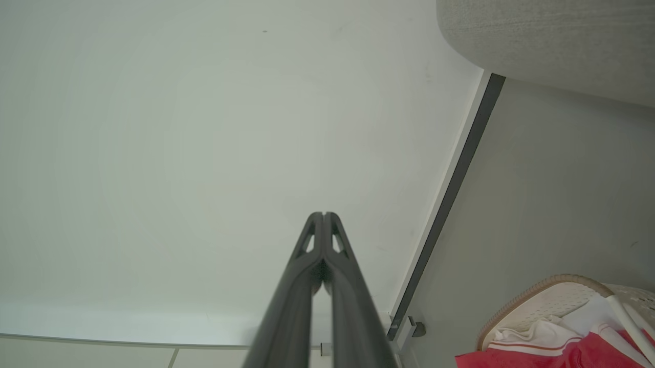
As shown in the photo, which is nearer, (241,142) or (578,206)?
(578,206)

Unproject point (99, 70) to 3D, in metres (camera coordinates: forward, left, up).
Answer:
(0.540, 0.514, 0.301)

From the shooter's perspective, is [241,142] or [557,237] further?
[241,142]

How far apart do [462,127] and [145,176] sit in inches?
34.61

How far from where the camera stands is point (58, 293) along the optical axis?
89.7cm

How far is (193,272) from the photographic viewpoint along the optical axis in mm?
892

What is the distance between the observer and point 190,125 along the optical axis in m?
0.623

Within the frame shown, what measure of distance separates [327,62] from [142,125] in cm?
48.2

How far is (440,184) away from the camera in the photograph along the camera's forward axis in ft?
2.517

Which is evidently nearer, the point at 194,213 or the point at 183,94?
the point at 183,94

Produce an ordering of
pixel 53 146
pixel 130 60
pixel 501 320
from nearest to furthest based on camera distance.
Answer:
pixel 501 320
pixel 130 60
pixel 53 146

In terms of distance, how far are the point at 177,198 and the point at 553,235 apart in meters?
0.926

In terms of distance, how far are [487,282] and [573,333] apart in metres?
0.276

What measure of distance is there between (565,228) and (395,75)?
477 millimetres

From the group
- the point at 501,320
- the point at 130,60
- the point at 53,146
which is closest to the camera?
the point at 501,320

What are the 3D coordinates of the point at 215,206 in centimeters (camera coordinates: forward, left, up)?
(75.5, 33.6, -0.9)

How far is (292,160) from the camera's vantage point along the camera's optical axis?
0.694 metres

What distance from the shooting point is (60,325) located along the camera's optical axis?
97.5 cm

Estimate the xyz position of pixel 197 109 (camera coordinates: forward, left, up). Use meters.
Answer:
(0.604, 0.315, 0.229)

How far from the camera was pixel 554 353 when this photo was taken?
14.82 inches

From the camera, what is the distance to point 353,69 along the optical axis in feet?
1.908

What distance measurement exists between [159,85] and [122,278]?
0.721 metres

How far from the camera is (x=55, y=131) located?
1.963 feet
